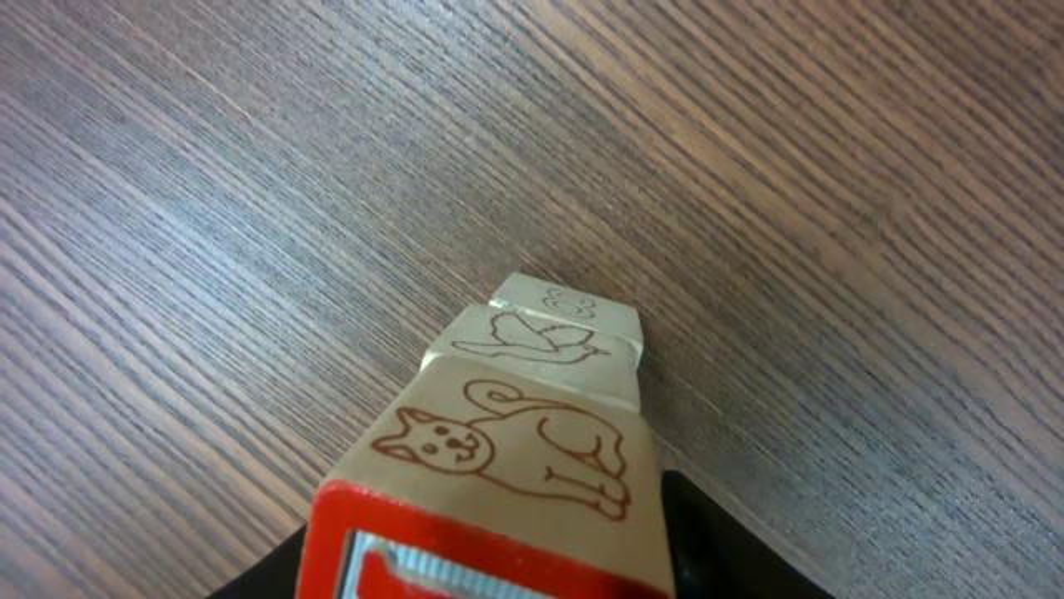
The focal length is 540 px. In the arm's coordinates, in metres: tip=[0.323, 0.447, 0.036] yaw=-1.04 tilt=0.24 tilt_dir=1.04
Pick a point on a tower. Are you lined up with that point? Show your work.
Tower: pixel (531, 436)
Where the gripper would land: (547, 396)
Offset right in the picture ≈ 0.004 m
Offset up in the picture ≈ 0.025 m (measured in the arm's xy plane; from this camera angle, the point appears below the landing spot)
Picture right, in the arm's axes = (cos(yaw), sin(yaw)) = (cos(-1.04), sin(-1.04)) = (0.506, -0.862)
Picture up, in the arm's axes = (-sin(yaw), cos(yaw)) = (0.862, 0.506)
Move = offset right × picture right + offset up × picture up = 0.004 × (0.506, -0.862) + 0.025 × (0.862, 0.506) = (0.024, 0.009) m
Goal = tip + move = (0.323, 0.447) + (0.024, 0.009) = (0.347, 0.456) m
Length of the move = √(0.024² + 0.009²) = 0.026 m
Lined up (within 0.02 m)? 0.026 ≥ 0.02, so no
